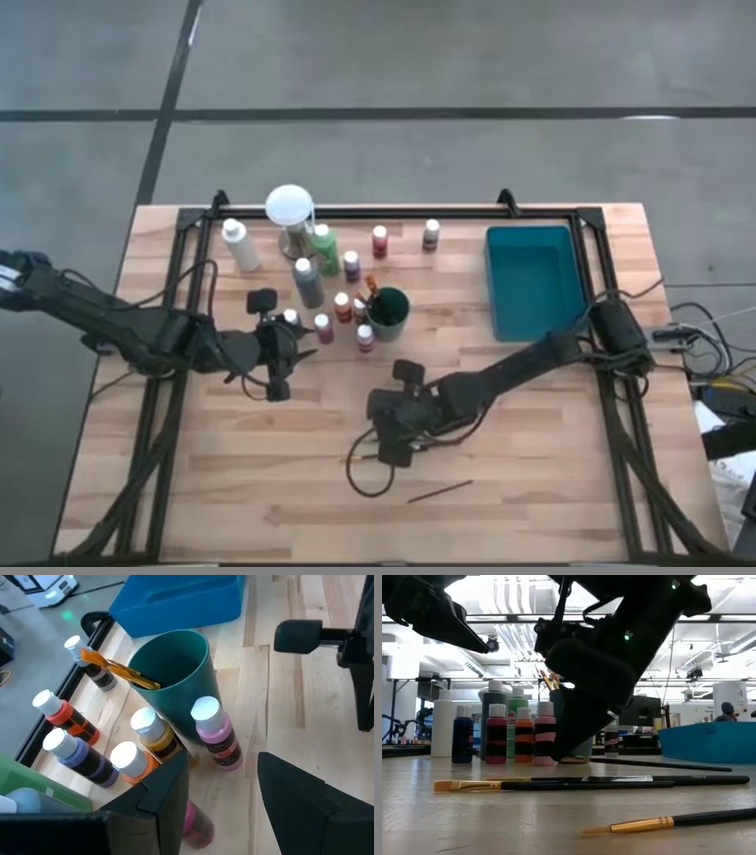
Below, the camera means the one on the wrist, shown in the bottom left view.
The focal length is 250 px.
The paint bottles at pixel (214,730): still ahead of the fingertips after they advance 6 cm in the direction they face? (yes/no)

Yes

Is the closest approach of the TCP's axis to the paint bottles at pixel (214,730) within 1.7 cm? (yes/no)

No

